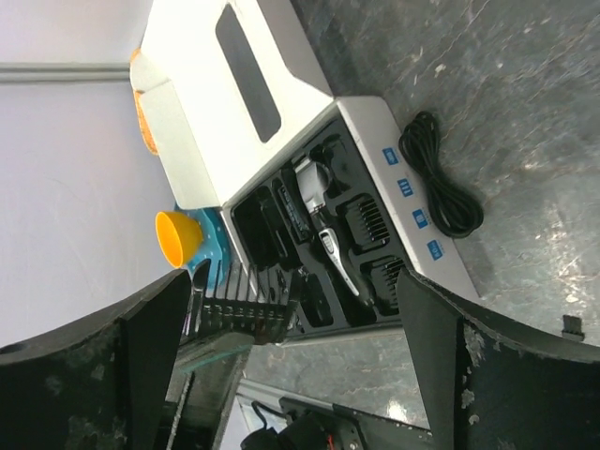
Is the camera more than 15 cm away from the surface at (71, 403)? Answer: No.
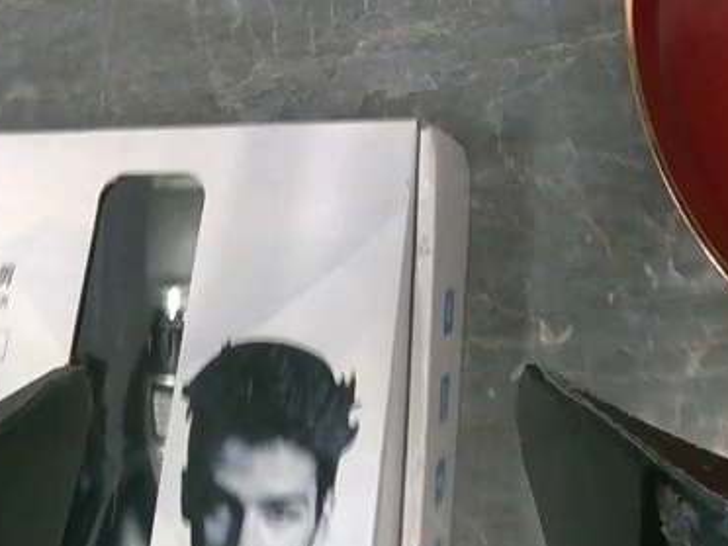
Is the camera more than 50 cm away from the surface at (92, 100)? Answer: No.
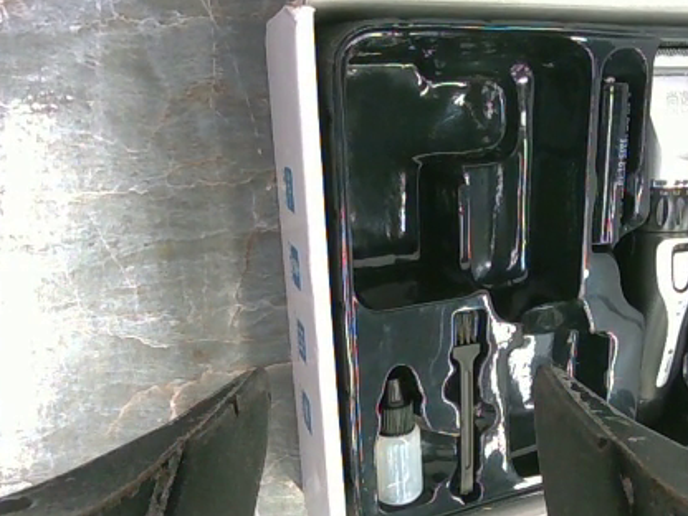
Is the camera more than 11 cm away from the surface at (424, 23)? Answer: Yes.
